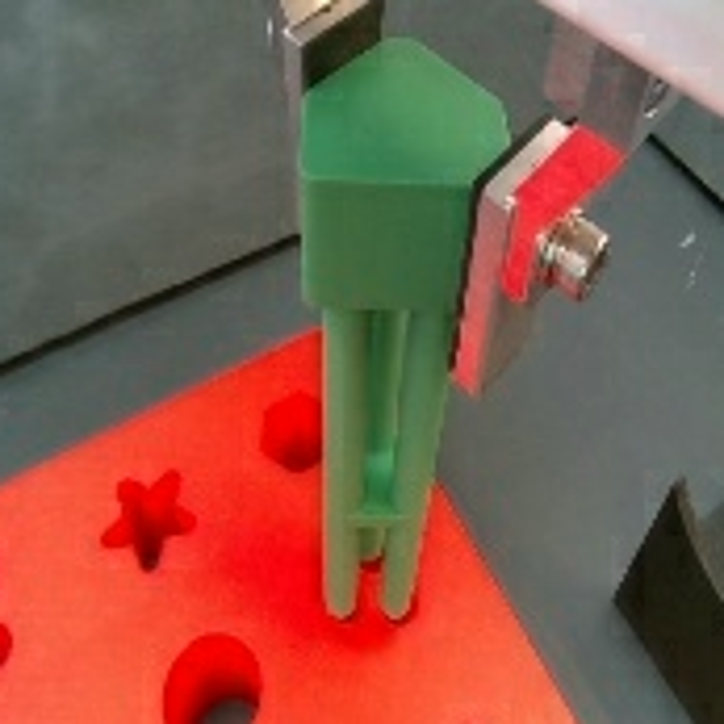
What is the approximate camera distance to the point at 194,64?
0.40 metres

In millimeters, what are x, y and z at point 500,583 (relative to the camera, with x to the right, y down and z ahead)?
(67, 81, 316)

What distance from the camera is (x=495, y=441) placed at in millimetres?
360

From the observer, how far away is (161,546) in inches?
11.74

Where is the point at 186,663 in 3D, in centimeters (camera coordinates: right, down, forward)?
(-6.7, 8.7, 24.7)

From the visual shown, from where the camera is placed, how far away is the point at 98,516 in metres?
0.27

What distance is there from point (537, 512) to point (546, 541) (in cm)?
1.3

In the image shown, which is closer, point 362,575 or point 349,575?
point 349,575

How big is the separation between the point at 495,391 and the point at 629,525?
0.297 ft

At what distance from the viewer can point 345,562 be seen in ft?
0.67

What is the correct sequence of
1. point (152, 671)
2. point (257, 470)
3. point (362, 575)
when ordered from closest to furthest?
point (152, 671), point (362, 575), point (257, 470)

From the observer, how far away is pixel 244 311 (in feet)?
1.32

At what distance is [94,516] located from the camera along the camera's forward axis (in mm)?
270

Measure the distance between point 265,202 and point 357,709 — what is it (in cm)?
26.2

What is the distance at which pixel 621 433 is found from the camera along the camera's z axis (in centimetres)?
36.5

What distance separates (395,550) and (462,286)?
8.9 centimetres

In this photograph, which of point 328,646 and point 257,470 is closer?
point 328,646
